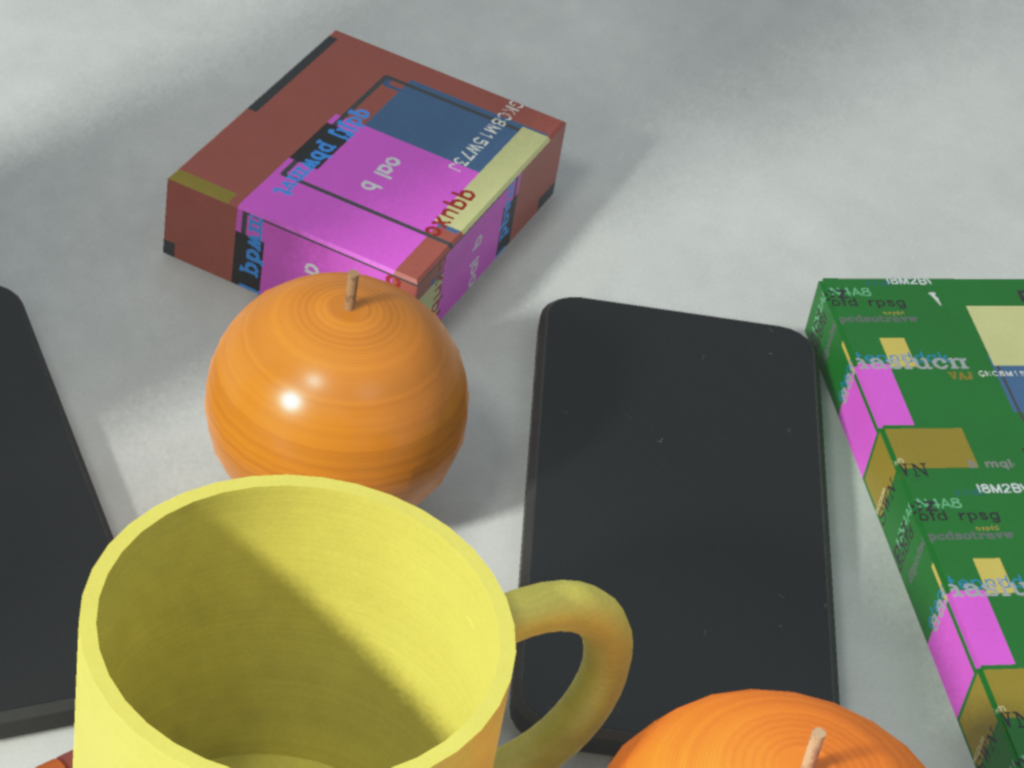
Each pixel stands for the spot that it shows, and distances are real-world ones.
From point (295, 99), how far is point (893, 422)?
0.184m

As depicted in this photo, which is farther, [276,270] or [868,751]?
[276,270]

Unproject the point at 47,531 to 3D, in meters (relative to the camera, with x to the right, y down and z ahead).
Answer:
(-0.105, 0.033, 0.570)

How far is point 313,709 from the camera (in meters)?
0.525

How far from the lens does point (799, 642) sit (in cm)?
57.7

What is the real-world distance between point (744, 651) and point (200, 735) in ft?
0.417

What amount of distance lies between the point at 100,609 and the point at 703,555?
180 millimetres

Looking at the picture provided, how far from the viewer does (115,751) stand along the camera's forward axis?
1.448 ft

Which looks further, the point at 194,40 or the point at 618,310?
the point at 194,40

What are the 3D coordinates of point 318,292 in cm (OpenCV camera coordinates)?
(-4.4, -2.1, 57.3)

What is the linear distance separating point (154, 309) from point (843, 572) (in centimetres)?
18.7

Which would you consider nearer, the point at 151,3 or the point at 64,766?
the point at 64,766

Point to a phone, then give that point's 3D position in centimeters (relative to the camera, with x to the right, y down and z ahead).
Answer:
[678, 508], at (4.0, 3.0, 60.6)

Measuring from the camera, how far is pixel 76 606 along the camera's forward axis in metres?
0.554

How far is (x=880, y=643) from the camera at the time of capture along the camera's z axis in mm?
592

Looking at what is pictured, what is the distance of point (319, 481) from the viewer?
487 millimetres

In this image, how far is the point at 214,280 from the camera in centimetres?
65.9

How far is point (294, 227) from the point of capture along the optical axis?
63.9 centimetres
